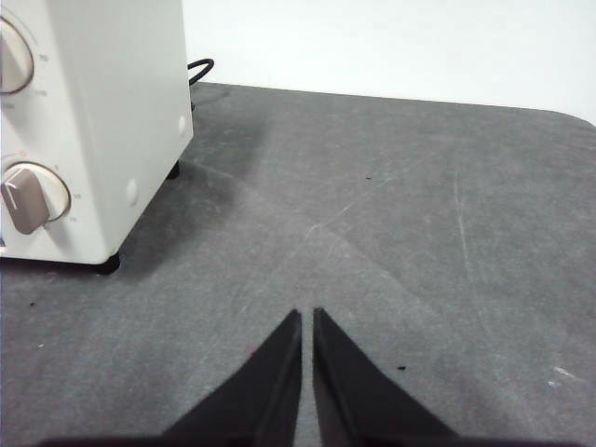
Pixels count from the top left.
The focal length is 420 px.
Operator: Who's closer to the camera, the spot at pixel column 426, row 218 or the spot at pixel column 474, row 166?
Robot: the spot at pixel column 426, row 218
Operator: I'd like the distance from the camera to the spot at pixel column 535, row 15. (Unit: m)
Robot: 0.588 m
Operator: Can you tell how far the spot at pixel column 260, row 94 is from the camera in m?
Robot: 0.651 m
Operator: From this vantage point, how far off is the spot at pixel column 192, row 236 in m?
Robot: 0.340 m
Operator: please estimate depth for the spot at pixel column 52, row 406
(Unit: m)
Robot: 0.214 m
Operator: what depth is the spot at pixel column 349, row 366 at
(Unit: m)
Robot: 0.086 m
